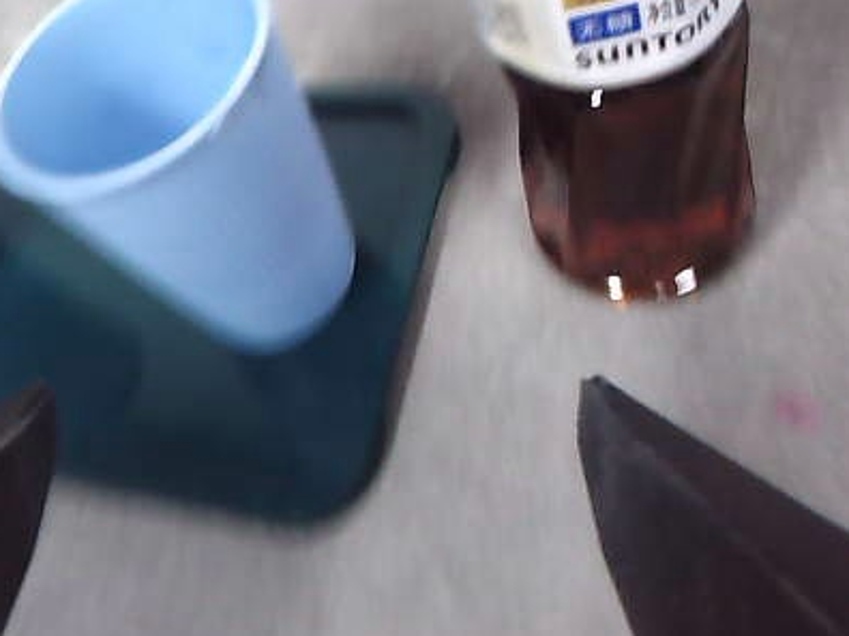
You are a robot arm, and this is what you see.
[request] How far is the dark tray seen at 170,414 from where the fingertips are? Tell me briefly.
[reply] 20.8 cm from the fingertips.
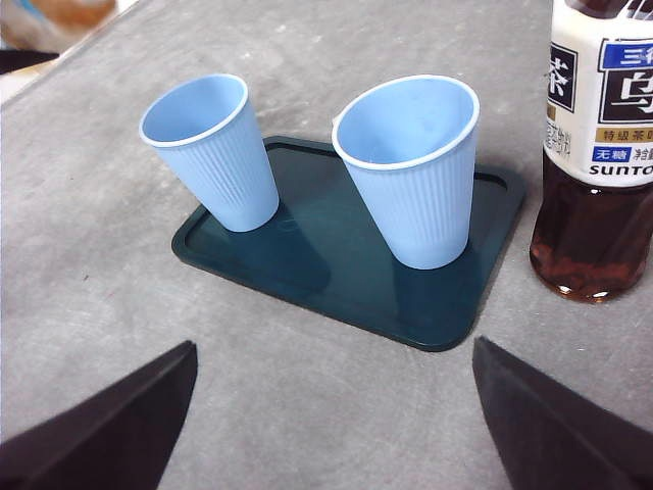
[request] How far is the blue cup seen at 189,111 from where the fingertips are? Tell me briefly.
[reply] 30.8 cm from the fingertips.
